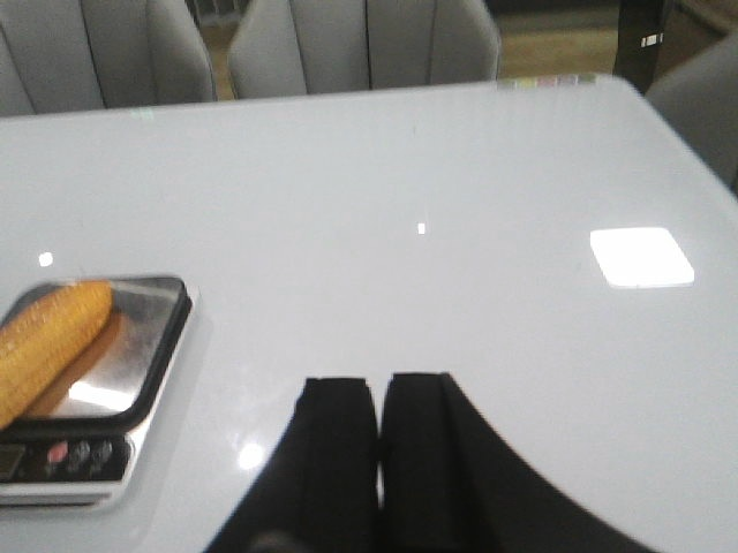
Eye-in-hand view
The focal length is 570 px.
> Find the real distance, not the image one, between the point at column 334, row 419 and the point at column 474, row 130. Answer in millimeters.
665 mm.
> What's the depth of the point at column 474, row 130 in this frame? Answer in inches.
28.3 in.
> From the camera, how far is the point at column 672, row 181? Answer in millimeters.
591 mm.
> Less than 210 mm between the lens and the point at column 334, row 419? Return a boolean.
True
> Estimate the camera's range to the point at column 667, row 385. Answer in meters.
0.396 m.
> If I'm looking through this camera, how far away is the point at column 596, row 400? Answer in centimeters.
39.1 cm.
